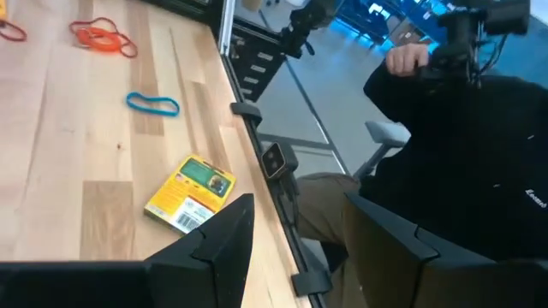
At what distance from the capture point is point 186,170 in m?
0.34

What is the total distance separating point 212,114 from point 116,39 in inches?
7.56

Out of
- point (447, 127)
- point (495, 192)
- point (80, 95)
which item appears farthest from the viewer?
point (447, 127)

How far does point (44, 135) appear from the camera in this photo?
11.42 inches

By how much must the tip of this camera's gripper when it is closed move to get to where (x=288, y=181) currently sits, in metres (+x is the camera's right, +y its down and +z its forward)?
(0.008, 0.017, 0.291)

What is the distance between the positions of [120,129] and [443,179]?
2.053ft

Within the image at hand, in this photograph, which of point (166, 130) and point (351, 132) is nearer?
point (166, 130)

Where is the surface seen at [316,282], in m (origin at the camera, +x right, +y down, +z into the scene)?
(0.050, 0.156, 0.342)

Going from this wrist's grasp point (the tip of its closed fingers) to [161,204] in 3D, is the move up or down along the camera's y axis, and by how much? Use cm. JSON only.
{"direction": "down", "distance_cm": 3.3}

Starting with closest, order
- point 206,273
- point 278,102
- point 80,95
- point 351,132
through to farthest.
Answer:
1. point 206,273
2. point 80,95
3. point 278,102
4. point 351,132

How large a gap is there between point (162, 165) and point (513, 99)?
25.98 inches

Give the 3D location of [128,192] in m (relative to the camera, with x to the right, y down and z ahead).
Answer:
(-0.160, 0.039, 0.300)

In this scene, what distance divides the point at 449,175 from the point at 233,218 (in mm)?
643

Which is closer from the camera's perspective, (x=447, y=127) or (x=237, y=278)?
(x=237, y=278)

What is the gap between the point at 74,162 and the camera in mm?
289

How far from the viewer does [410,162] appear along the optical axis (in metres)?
0.70

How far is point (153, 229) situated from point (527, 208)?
602 mm

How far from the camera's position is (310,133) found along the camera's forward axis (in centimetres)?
229.5

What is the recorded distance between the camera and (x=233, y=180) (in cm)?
37.6

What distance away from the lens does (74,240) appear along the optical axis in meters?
0.25

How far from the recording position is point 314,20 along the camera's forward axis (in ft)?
2.36

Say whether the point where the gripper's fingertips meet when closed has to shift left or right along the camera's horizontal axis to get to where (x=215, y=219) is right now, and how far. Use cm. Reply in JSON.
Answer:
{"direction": "left", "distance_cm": 2.8}

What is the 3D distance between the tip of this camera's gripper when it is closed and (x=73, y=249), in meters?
0.24

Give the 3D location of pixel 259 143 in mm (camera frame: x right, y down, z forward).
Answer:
(-27, -23, 474)

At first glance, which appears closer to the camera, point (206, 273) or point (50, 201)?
point (206, 273)

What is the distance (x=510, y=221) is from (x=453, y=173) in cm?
13.1

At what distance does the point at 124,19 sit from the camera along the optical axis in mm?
493
